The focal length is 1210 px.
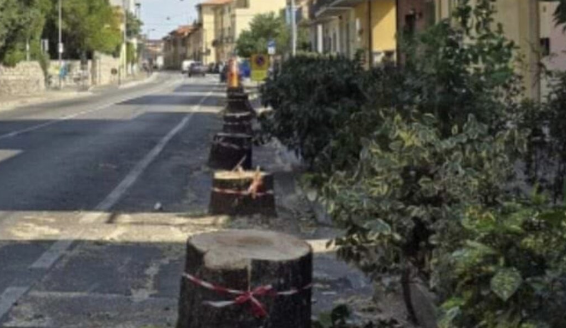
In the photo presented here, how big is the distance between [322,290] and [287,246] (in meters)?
2.89

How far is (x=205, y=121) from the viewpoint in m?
32.9

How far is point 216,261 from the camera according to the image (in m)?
5.50

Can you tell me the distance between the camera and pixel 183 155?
21.3 meters

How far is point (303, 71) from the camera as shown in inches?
620

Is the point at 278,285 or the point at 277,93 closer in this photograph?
the point at 278,285

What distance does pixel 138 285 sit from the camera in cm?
876

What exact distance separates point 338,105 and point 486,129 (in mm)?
8152

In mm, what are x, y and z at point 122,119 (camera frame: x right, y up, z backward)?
(-4473, 1236, -33589)

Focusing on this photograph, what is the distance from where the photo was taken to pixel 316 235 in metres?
11.5

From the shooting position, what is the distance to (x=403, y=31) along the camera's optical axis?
9.26m

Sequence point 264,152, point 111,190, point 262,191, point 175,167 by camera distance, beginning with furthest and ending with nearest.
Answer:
1. point 264,152
2. point 175,167
3. point 111,190
4. point 262,191

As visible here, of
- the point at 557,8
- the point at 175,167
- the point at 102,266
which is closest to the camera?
the point at 557,8

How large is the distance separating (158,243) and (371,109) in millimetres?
3456

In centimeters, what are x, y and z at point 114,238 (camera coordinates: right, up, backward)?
(-155, -69, -1105)

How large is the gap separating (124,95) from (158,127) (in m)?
31.4

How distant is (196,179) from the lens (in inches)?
669

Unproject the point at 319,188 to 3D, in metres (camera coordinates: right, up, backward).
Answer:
(0.23, -0.16, -7.56)

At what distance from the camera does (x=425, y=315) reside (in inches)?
271

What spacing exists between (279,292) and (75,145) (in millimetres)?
17603

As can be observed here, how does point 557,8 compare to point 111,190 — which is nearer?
point 557,8

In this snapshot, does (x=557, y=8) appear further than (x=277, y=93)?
No

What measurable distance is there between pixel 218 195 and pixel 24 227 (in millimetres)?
1964
